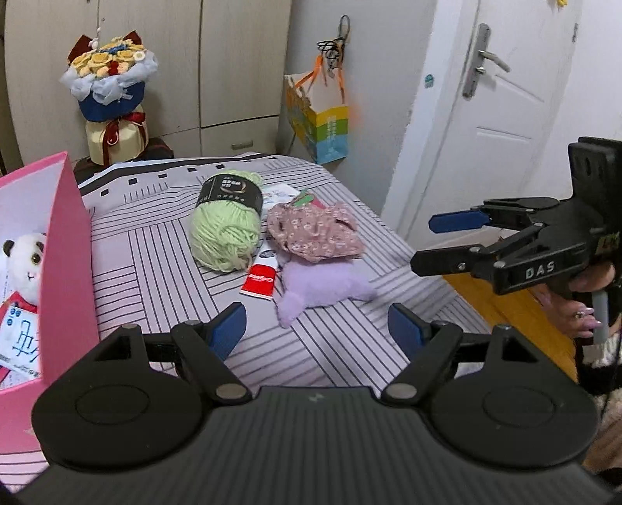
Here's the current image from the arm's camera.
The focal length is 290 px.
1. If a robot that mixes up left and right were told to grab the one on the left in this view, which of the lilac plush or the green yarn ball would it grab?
the lilac plush
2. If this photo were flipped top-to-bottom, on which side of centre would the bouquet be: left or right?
left
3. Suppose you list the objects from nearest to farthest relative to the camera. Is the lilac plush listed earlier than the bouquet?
yes
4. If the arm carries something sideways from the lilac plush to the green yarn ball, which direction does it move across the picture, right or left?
left
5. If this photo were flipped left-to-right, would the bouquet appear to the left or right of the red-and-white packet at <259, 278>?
right
